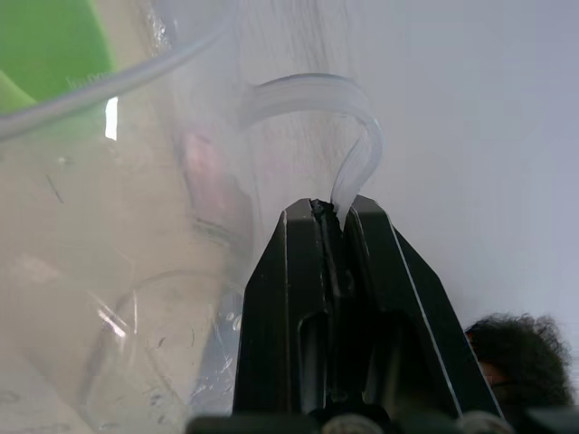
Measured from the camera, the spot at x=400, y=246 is 7 centimetres away.
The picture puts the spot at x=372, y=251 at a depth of 6 centimetres.
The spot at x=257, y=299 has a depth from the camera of 6 centimetres.
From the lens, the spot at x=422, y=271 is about 6 centimetres away.
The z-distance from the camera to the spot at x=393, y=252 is 6 centimetres.
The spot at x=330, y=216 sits 8 centimetres from the camera.
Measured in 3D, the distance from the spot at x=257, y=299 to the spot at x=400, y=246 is 3 centimetres.
